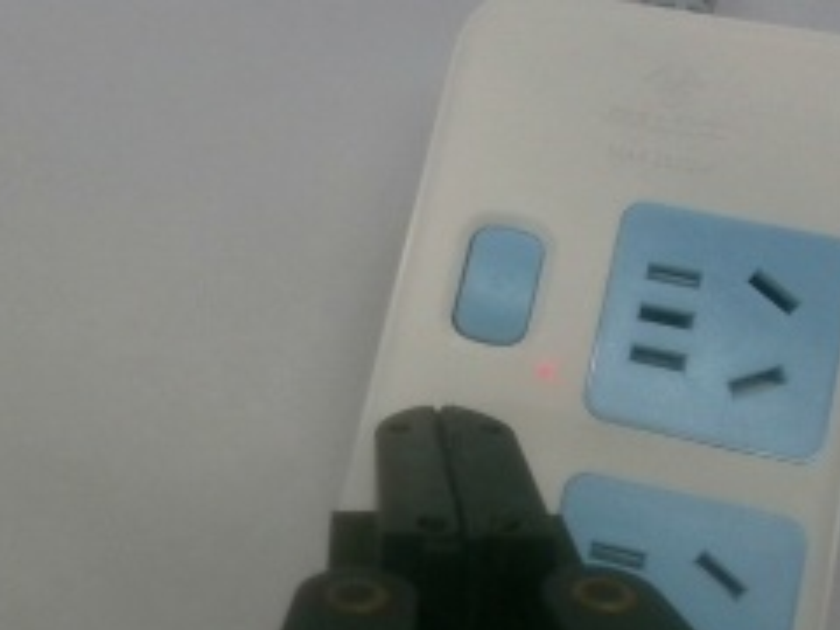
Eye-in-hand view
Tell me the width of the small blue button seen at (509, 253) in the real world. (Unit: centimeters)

1.1

